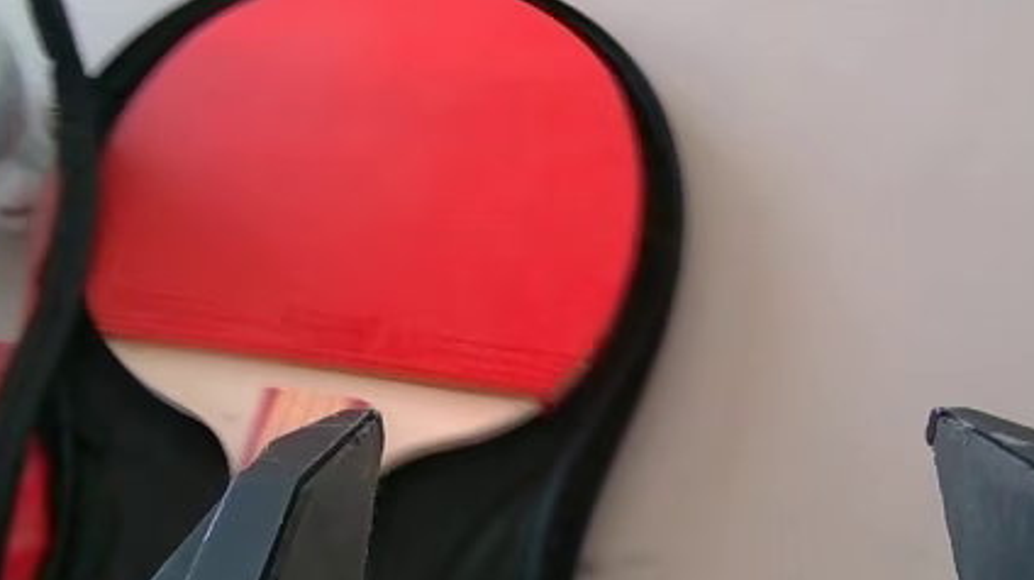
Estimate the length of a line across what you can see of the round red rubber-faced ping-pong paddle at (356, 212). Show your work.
Real size ≈ 14.4 cm
Endpoints: (104, 217), (641, 208)
Size in the image = √((641 - 104)² + (217 - 208)²) = 537 px
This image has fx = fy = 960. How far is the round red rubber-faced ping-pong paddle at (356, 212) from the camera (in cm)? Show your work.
Depth = focal length × real size / size in the image = 960 × 14.4 / 537 = 25.7 cm
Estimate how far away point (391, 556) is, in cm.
21.9
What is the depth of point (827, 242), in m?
0.286
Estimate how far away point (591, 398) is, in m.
0.242
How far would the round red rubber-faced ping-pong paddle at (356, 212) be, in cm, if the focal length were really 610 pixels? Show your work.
Depth = focal length × real size / size in the image = 610 × 14.4 / 537 = 16.4 cm
